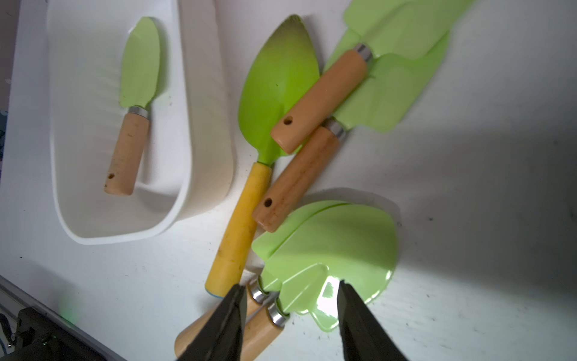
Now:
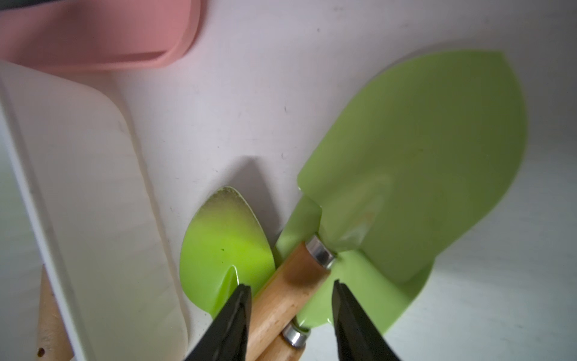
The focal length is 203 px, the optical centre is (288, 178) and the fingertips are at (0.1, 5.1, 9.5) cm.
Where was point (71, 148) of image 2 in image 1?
out of view
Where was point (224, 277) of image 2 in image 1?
[274, 112]
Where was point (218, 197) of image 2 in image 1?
[284, 27]
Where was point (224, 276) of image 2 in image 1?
[273, 112]
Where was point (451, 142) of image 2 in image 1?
out of view
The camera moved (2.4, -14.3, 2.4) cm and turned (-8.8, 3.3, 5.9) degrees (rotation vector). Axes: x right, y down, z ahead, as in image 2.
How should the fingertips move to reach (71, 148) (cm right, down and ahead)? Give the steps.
In image 1: out of view, so can't triangulate
Depth ≈ 12.1 cm
Right of the camera = (x − centre x) × depth ÷ focal length = (71 − 288) × 12.1 ÷ 203 = -12.9 cm
Down from the camera = (y − centre y) × depth ÷ focal length = (148 − 178) × 12.1 ÷ 203 = -1.8 cm
From the fingertips = (right, down, depth) − fingertips = (-12.9, -1.8, 12.1) − (0.1, 5.1, 9.5) = (-13.0, -6.9, 2.6) cm
Is that point where the fingertips would close? no
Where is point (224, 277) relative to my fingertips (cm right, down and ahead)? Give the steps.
In image 1: (274, 112)
Lens distortion: small
Corrected for the turn = (274, 112) rotated by (8.8, -3.3, -5.9) degrees = (252, 77)
Shift in y = 77 − 277 = -200 px
Pixels from centre = 77 − 178 = -101 px
Depth = (focal length × move down − pixels from centre × move ahead) ÷ shift = (203 × (-14.3) − (-101) × 2.4) ÷ (-200) = (-2902.9 − (-242.4)) ÷ (-200) = -2660.5 ÷ (-200) = 13.3 cm
Right of the camera ≈ -4.2 cm
Down from the camera ≈ 6.0 cm
From the fingertips = (right, down, depth) − fingertips = (-4.2, 6.0, 13.3) − (0.1, 5.1, 9.5) = (-4.3, 0.9, 3.8) cm
Is that point where the fingertips would close? no
